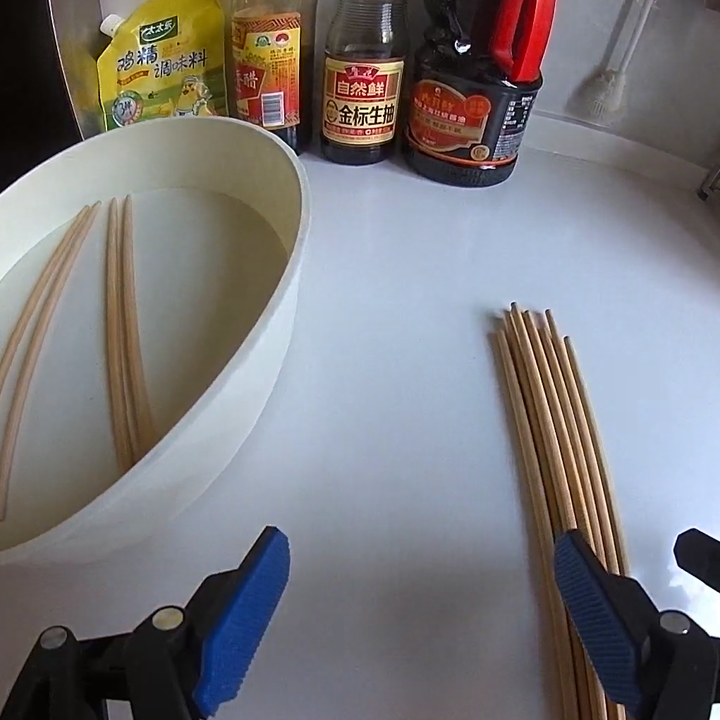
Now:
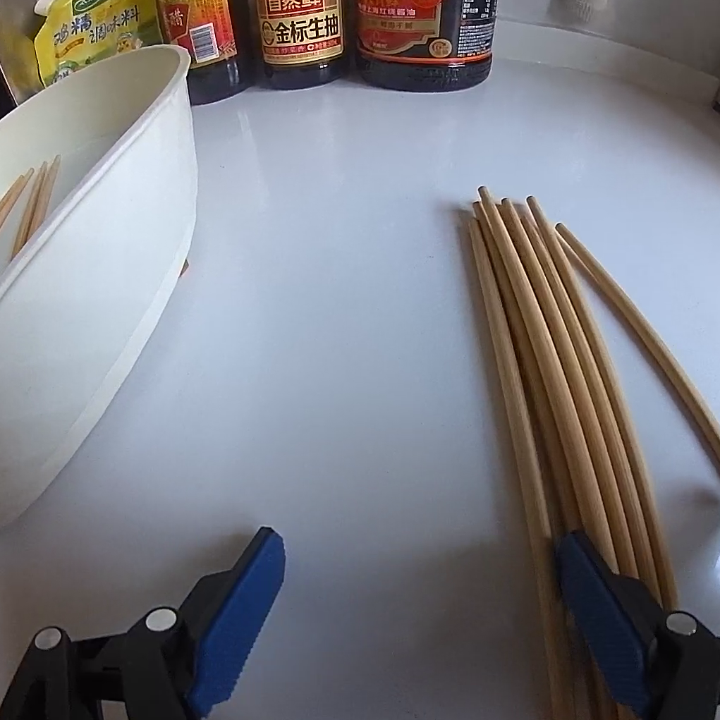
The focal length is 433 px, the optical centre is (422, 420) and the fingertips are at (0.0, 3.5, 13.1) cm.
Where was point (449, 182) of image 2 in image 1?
[482, 290]
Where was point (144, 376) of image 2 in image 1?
[256, 438]
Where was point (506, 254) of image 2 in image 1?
[527, 360]
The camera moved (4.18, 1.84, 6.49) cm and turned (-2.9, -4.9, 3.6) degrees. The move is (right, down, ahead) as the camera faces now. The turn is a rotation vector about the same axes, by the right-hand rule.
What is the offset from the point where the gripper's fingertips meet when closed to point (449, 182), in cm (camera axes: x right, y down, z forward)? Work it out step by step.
In image 1: (482, 290)
Lens distortion: too large to triangulate
Depth ~ 19.0 cm
Right of the camera ~ 1.3 cm
Down from the camera ~ -11.7 cm
Offset = (right, down, depth) - fingertips = (1.3, -11.7, 19.0) - (0.0, 3.5, 13.1) = (1.3, -15.2, 5.9) cm
Between the fingers? no
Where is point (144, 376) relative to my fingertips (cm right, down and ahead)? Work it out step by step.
In image 1: (256, 438)
Lens distortion: too large to triangulate
Depth ~ 14.0 cm
Right of the camera ~ -10.6 cm
Down from the camera ~ -1.7 cm
Offset = (right, down, depth) - fingertips = (-10.6, -1.7, 14.0) - (0.0, 3.5, 13.1) = (-10.6, -5.2, 0.9) cm
Between the fingers? no
